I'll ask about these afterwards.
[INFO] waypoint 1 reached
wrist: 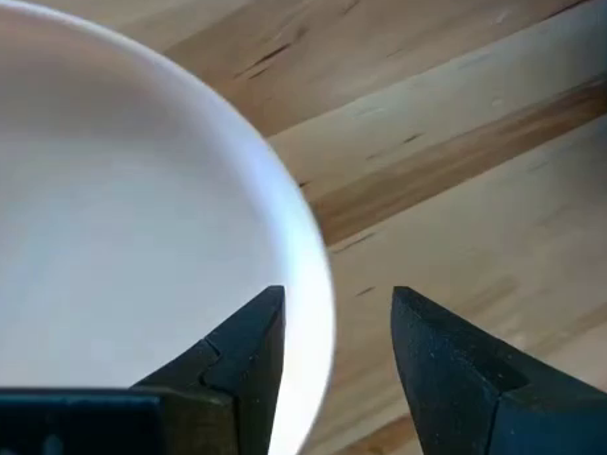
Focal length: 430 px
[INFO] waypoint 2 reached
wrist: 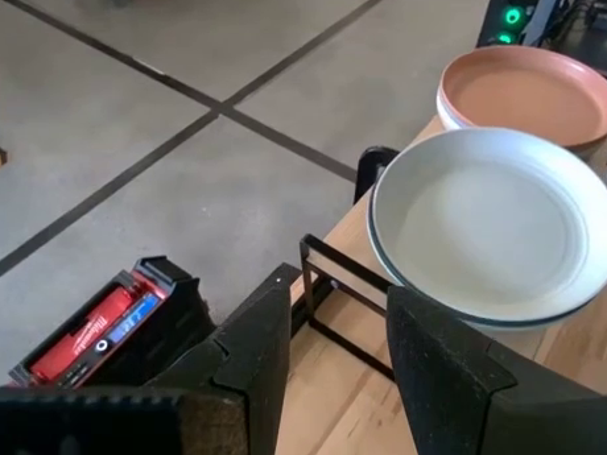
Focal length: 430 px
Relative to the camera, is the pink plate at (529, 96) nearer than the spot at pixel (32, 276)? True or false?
true
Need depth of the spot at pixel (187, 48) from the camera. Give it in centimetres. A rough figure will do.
around 267cm
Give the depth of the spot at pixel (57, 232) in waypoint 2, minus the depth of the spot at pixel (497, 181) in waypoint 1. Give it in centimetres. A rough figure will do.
160cm
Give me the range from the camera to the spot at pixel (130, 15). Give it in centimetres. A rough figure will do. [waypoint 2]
around 297cm
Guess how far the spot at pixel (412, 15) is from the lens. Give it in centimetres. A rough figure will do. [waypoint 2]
around 287cm
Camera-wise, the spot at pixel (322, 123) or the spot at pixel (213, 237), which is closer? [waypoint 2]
the spot at pixel (213, 237)
